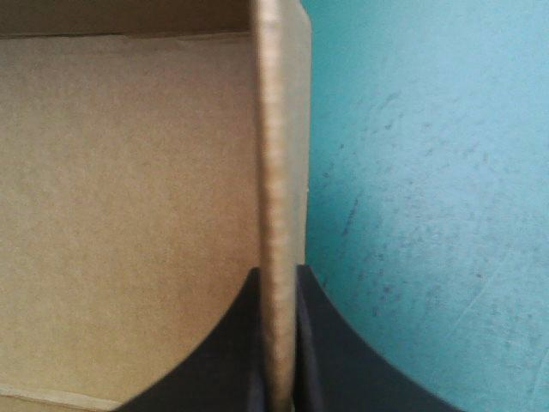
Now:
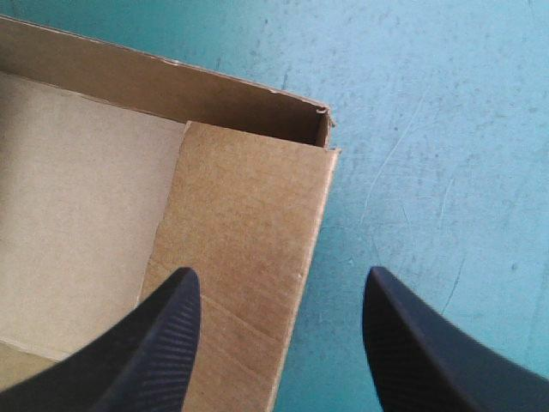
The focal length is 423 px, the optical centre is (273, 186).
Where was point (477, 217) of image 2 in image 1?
out of view
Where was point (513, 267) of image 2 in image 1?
out of view
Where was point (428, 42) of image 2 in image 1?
[523, 182]
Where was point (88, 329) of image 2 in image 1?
out of view
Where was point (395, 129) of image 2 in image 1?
[478, 275]
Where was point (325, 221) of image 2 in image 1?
hidden
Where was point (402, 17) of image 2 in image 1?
[493, 153]
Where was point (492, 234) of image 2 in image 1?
out of view
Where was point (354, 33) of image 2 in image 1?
[435, 165]
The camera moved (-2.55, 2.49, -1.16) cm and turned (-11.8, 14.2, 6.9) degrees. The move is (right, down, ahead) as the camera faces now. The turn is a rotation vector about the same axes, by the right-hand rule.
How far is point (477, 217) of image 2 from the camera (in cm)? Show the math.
In image 1: out of view, so can't triangulate
Depth ≈ 27.6 cm
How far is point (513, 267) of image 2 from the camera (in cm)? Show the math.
In image 1: out of view, so can't triangulate
Depth ≈ 27.4 cm
